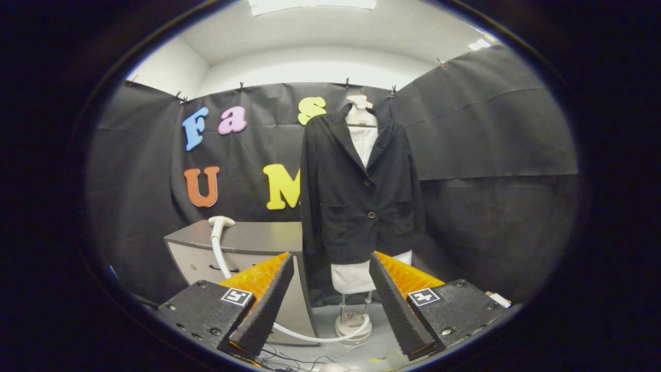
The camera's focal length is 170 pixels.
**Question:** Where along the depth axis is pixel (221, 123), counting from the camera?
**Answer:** 830 mm

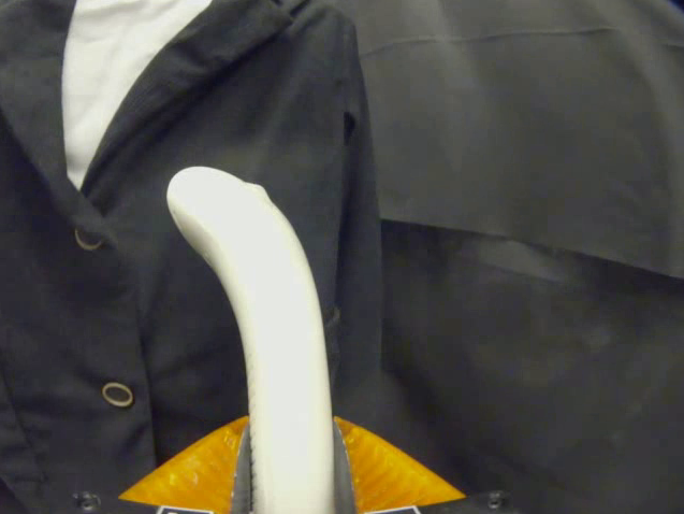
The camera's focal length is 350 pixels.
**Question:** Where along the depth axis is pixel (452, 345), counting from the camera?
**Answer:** 474 mm

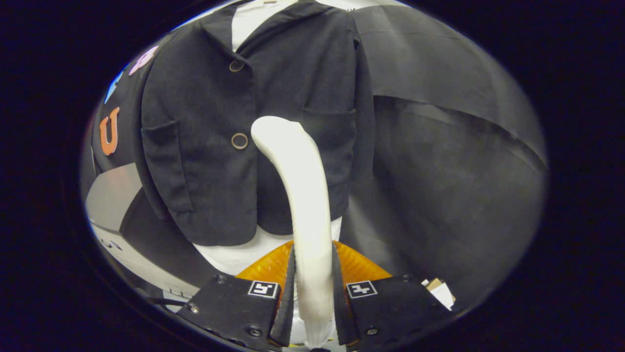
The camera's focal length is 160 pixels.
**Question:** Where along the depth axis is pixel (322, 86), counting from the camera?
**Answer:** 174 mm

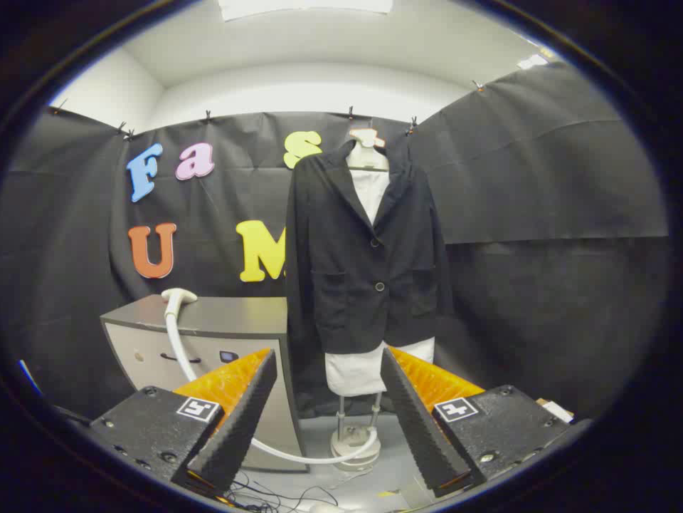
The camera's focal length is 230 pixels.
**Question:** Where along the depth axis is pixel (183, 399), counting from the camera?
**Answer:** 59 mm

